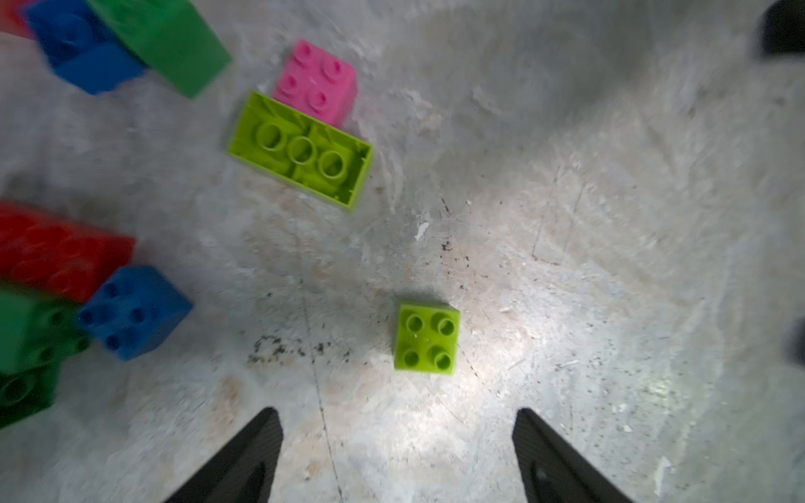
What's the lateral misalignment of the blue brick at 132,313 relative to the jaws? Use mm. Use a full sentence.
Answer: Taken left-right from the claw, the blue brick at 132,313 is located 129 mm to the left.
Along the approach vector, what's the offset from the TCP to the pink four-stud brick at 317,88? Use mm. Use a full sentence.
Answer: In the gripper's forward direction, the gap from the tips to the pink four-stud brick at 317,88 measures 105 mm.
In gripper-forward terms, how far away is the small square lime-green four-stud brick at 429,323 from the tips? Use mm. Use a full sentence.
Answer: For the fingertips to be even with the small square lime-green four-stud brick at 429,323, the arm must advance 53 mm.
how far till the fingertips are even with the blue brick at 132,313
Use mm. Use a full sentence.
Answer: Only counting the approach direction, the blue brick at 132,313 is forward of the fingertip plane by 48 mm.
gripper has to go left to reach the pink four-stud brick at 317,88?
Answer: yep
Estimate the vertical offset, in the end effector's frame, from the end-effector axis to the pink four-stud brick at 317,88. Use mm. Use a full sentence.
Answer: Looking through the wrist camera, the vertical separation between the gripper's forward line and the pink four-stud brick at 317,88 is 95 mm up.
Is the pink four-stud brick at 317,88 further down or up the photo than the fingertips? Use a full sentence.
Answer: In the photo, the pink four-stud brick at 317,88 appears further up.
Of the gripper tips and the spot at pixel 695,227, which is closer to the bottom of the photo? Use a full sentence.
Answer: The gripper tips are closer to the bottom edge than the spot at pixel 695,227.
